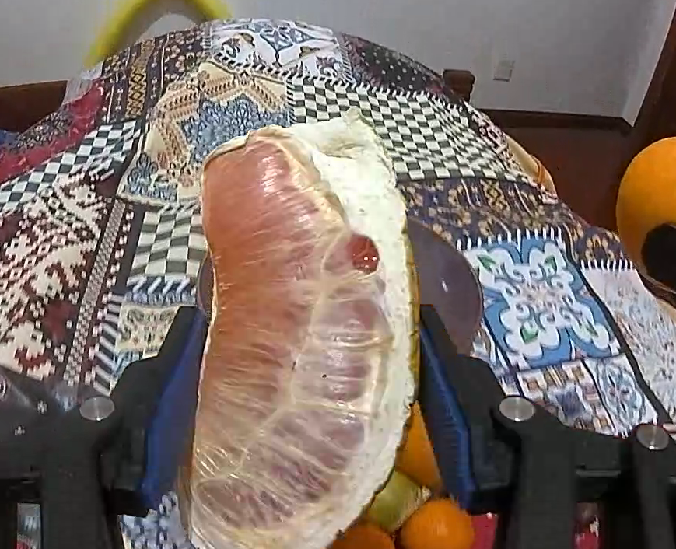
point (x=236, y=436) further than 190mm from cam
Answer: no
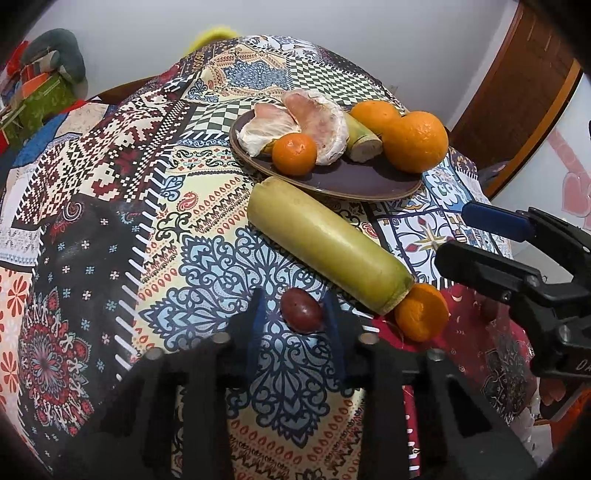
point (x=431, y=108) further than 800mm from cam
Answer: yes
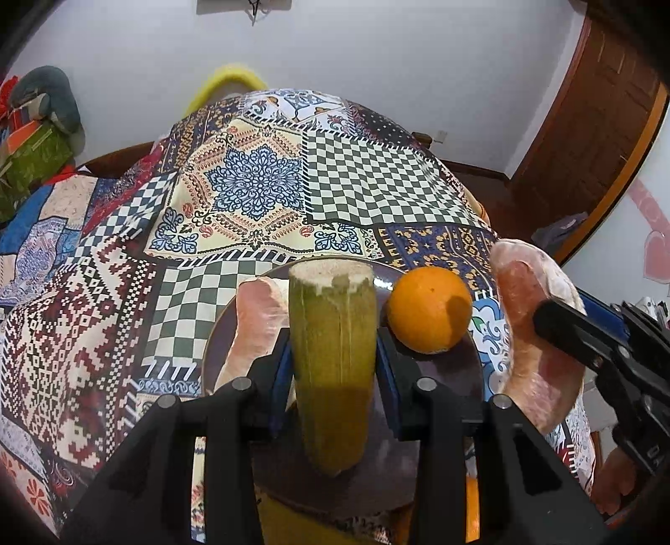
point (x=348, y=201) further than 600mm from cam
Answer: no
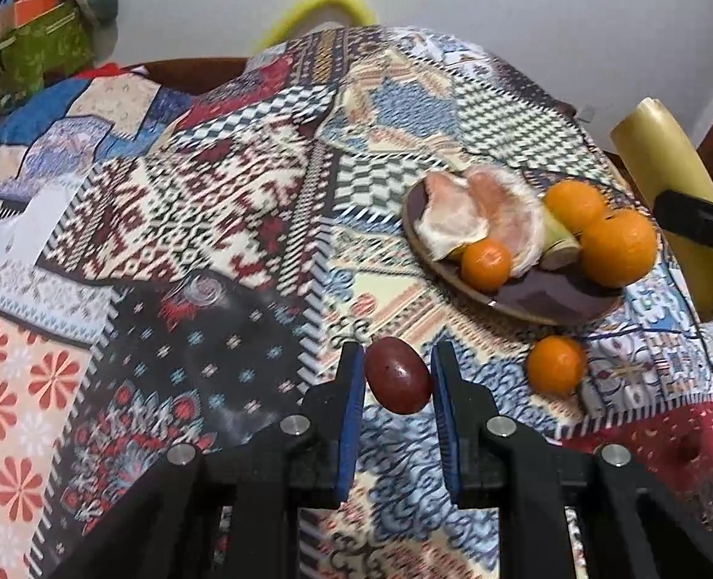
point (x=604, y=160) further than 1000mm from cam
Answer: no
